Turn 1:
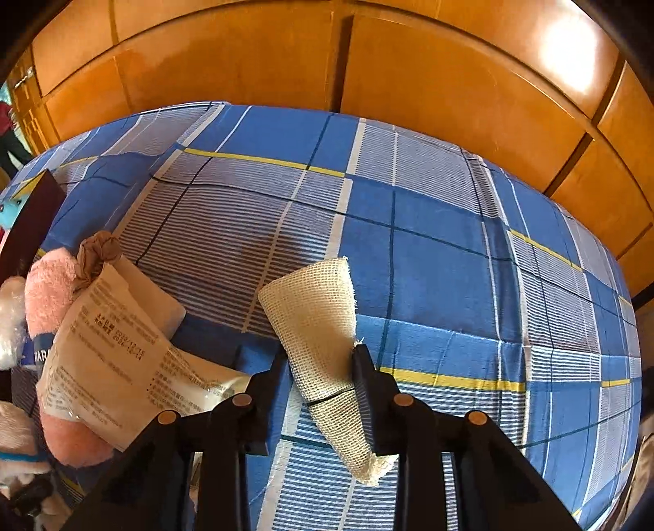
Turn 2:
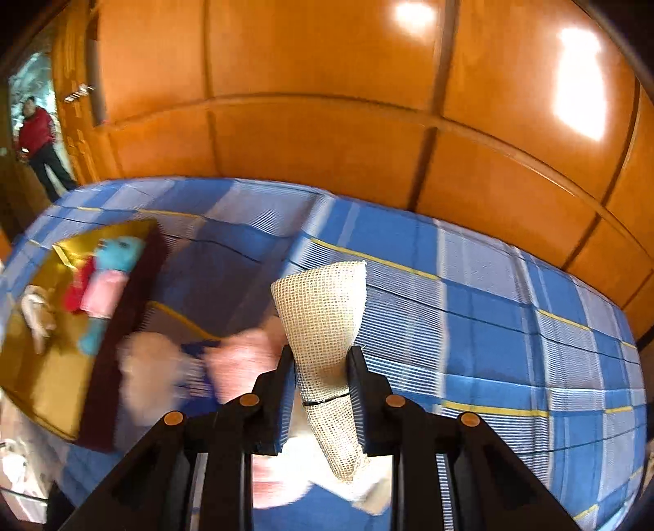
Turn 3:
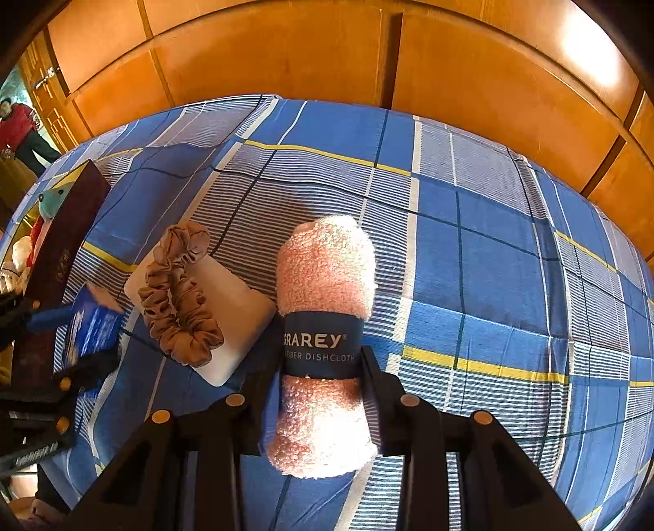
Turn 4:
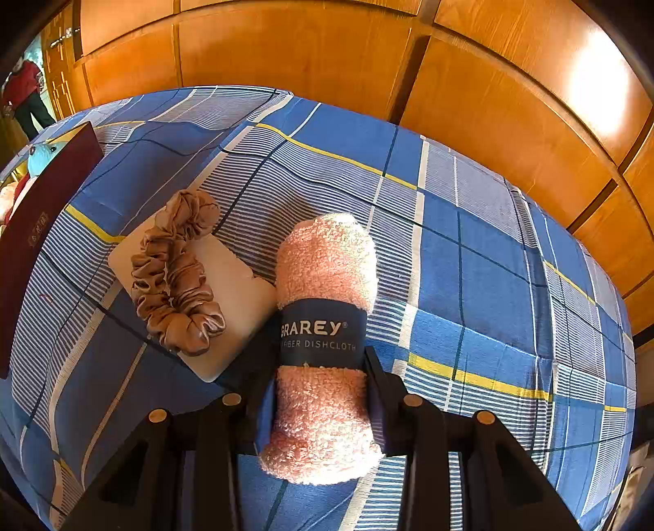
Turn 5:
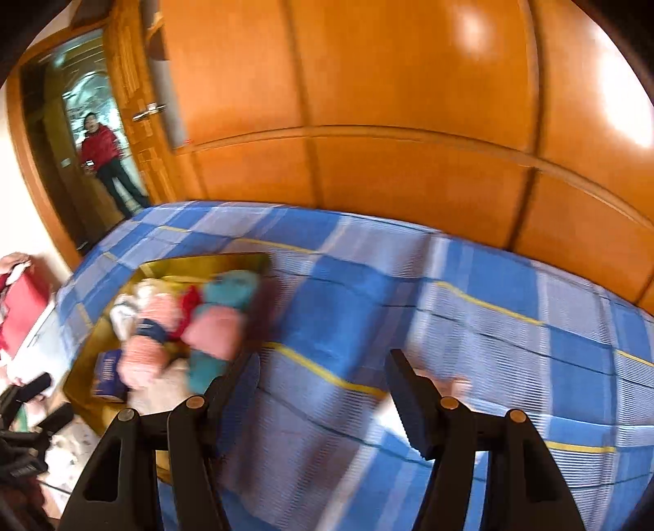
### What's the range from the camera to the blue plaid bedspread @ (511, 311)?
9.7 inches

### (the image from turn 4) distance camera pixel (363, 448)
3.2 inches

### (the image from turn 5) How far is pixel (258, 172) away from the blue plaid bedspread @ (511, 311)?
21.5 inches

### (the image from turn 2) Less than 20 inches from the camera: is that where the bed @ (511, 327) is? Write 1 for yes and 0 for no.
1

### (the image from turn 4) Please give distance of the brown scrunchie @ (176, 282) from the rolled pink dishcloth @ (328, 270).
2.6 inches

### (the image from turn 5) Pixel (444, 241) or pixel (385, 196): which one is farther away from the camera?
pixel (385, 196)

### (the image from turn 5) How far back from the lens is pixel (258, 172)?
20.2 inches

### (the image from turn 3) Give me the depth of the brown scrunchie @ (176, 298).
4.4 inches

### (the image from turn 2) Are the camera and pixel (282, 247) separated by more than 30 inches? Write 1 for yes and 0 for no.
0

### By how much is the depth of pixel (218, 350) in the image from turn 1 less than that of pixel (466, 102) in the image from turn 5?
4.1 inches

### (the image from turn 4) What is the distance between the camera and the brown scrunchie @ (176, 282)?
3.7 inches

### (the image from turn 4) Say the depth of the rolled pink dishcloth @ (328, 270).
4.2 inches

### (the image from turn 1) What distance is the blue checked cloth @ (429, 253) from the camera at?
6.9 inches

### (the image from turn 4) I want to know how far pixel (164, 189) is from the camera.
6.4 inches

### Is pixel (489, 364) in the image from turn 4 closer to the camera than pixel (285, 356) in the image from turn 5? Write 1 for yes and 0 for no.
1

